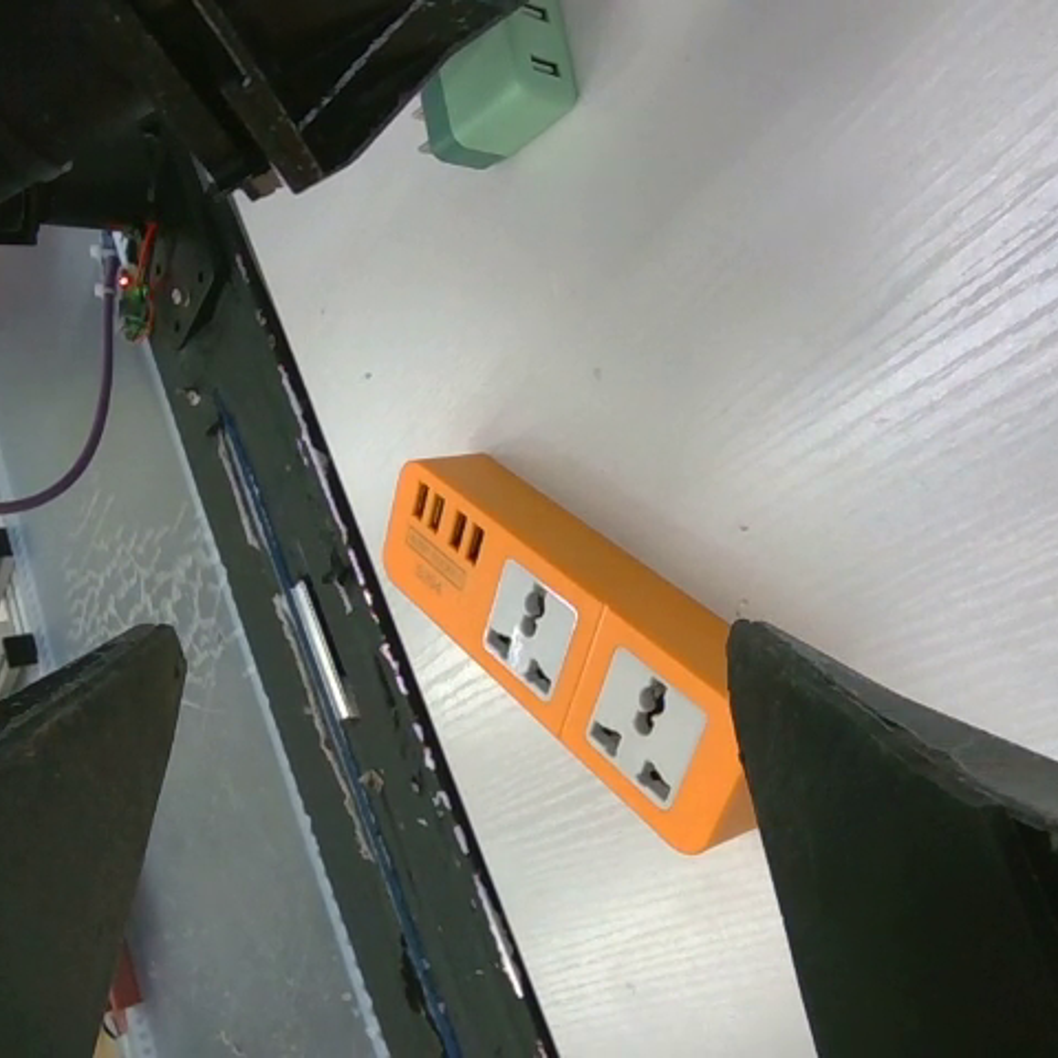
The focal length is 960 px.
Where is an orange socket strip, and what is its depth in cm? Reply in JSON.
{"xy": [583, 629], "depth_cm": 27.3}
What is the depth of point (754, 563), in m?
0.261
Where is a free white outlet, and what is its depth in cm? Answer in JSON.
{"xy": [646, 726], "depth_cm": 26.2}
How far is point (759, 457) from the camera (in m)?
0.257
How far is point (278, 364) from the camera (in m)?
0.453
